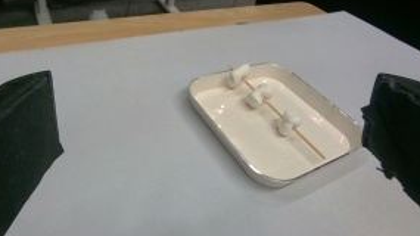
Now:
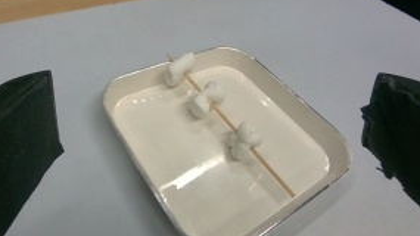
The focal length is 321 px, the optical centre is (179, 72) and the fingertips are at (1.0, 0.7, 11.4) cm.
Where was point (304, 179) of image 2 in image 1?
[332, 151]
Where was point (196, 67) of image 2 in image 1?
[249, 75]
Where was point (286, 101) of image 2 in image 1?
[316, 101]
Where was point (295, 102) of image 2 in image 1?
[323, 102]
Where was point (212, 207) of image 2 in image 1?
[268, 162]
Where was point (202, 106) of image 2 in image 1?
[257, 99]
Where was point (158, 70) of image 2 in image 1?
[222, 75]
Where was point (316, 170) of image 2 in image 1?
[340, 147]
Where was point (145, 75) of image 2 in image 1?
[214, 79]
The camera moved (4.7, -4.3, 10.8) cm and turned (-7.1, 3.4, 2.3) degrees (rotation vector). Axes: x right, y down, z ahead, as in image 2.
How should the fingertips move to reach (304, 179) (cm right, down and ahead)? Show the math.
Same point in image 1: (332, 151)
Lens distortion: small
Without the rotation = (332, 151) rotated by (7.1, -3.4, -2.3) degrees = (308, 103)
Shift in y = 103 - 179 = -76 px
Pixels from centre = 103 - 72 = 31 px
Depth = (focal length * move down - pixels from centre * move ahead) / shift = (321 * (-4.3) - 31 * 10.8) / (-76) = (-1380.3 - 334.8) / (-76) = -1715.1 / (-76) = 22.6 cm
Right of the camera = (x - centre x) * depth / focal length = (304 - 179) * 22.6 / 321 = 8.8 cm
Down from the camera = (y - centre y) * depth / focal length = (179 - 72) * 22.6 / 321 = 7.5 cm
Offset = (right, down, depth) - fingertips = (8.8, 7.5, 22.6) - (1.0, 0.7, 11.4) = (7.8, 6.8, 11.2) cm
If I closed now, would that point be between the fingertips? no
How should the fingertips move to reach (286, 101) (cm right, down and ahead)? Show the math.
Same point in image 1: (316, 101)
Lens distortion: small
Without the rotation = (316, 101) rotated by (7.1, -3.4, -2.3) degrees = (294, 56)
Shift in y = 56 - 101 = -45 px
Pixels from centre = 56 - 72 = -16 px
Depth = (focal length * move down - pixels from centre * move ahead) / shift = (321 * (-4.3) - (-16) * 10.8) / (-45) = (-1380.3 - (-172.8)) / (-45) = -1207.5 / (-45) = 26.8 cm
Right of the camera = (x - centre x) * depth / focal length = (286 - 179) * 26.8 / 321 = 8.9 cm
Down from the camera = (y - centre y) * depth / focal length = (101 - 72) * 26.8 / 321 = 2.4 cm
Offset = (right, down, depth) - fingertips = (8.9, 2.4, 26.8) - (1.0, 0.7, 11.4) = (7.9, 1.7, 15.4) cm
If I closed now, would that point be between the fingertips? no
